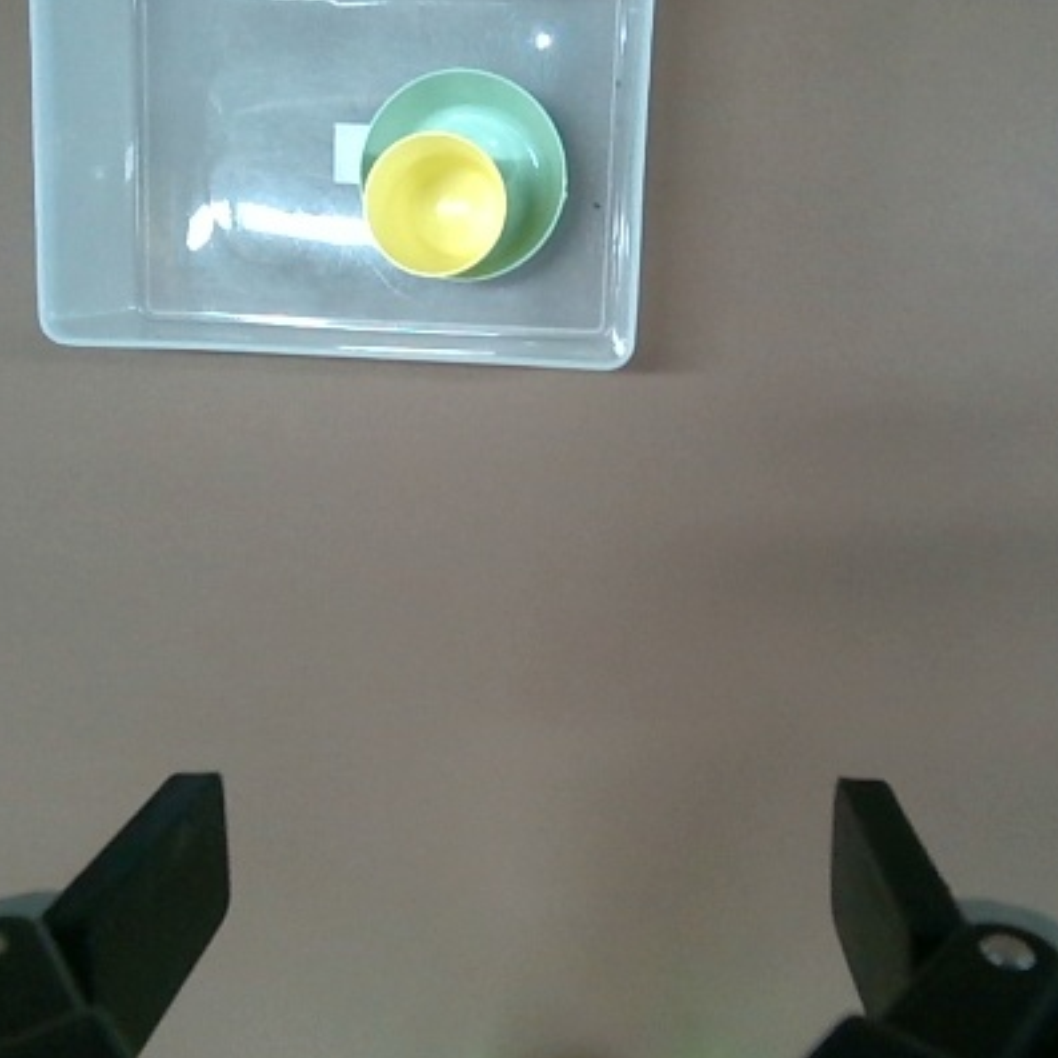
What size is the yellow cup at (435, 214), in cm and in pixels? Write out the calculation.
Physical size ~ 7.6 cm
Edges: (435, 131), (435, 275)
Apparent size = 275 - 131 = 144 px
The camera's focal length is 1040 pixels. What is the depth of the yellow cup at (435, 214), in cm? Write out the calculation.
Depth = focal length * physical size / apparent size = 1040 * 7.6 / 144 = 54.9 cm
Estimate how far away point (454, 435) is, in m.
0.66
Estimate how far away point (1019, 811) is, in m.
0.70
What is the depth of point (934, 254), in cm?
64.0
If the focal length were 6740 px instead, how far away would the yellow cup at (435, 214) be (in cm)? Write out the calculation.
Depth = focal length * physical size / apparent size = 6740 * 7.6 / 144 = 355.7 cm
